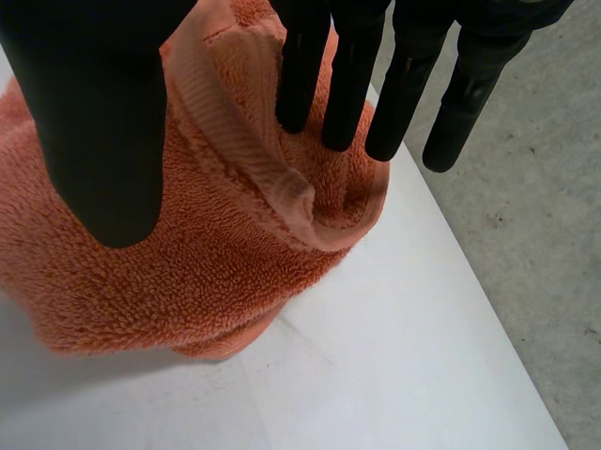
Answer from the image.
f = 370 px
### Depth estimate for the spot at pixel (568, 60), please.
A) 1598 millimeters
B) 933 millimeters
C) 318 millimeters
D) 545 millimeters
D)

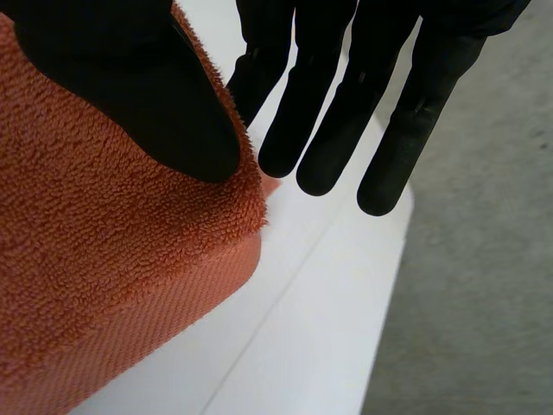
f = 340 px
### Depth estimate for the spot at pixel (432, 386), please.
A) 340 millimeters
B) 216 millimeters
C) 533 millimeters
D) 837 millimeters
D)

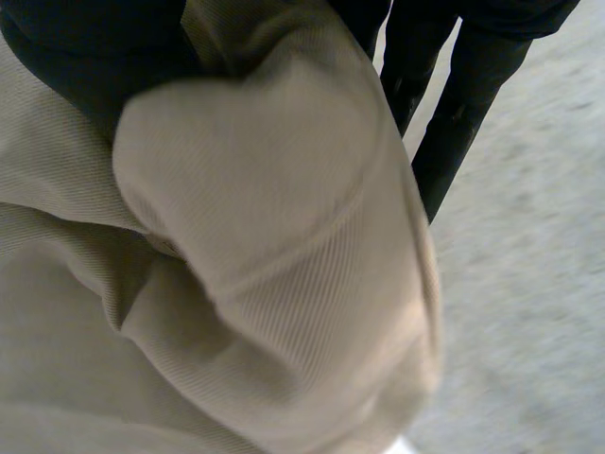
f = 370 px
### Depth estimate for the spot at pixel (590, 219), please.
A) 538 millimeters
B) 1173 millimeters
A)

